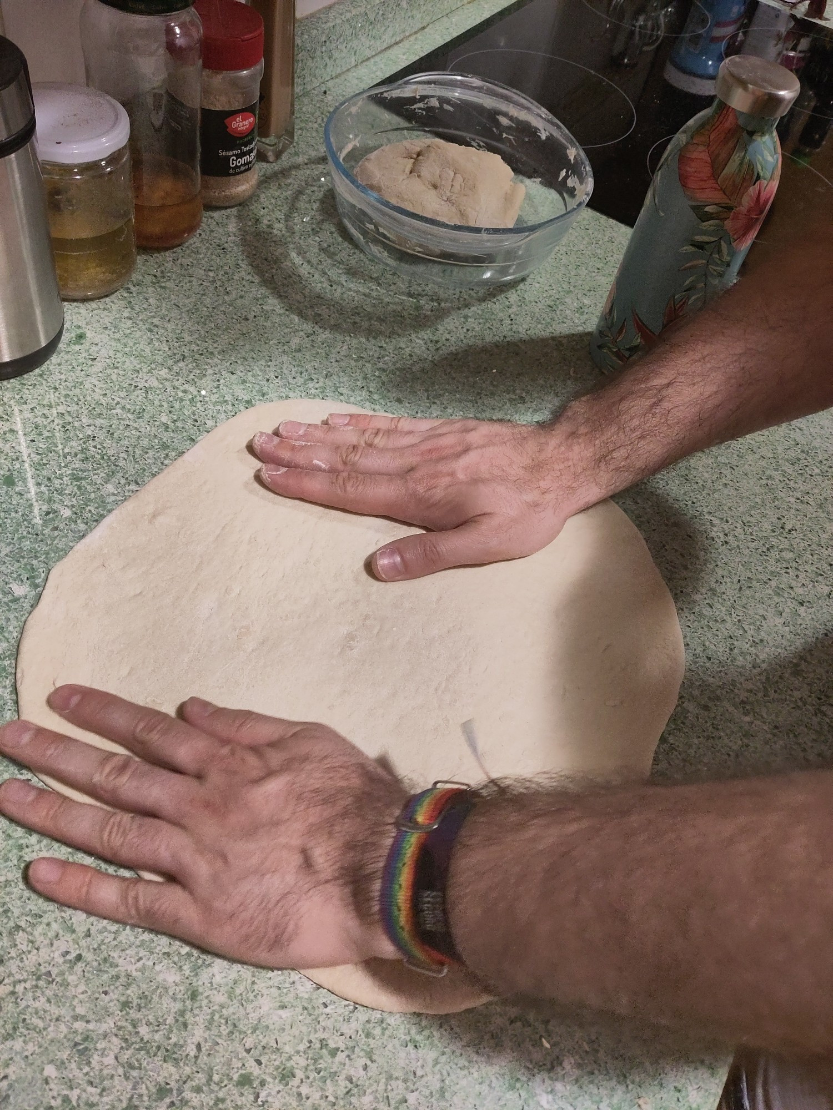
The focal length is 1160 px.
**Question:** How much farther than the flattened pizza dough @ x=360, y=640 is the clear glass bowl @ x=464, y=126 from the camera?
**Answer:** 28.1 cm

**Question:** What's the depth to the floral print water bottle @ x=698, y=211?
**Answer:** 70.6 cm

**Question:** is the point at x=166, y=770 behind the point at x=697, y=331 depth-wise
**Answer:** No

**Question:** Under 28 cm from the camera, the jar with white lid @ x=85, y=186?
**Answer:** No

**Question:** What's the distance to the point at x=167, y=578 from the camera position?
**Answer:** 64.9 cm

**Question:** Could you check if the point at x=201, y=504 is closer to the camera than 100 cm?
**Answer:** Yes

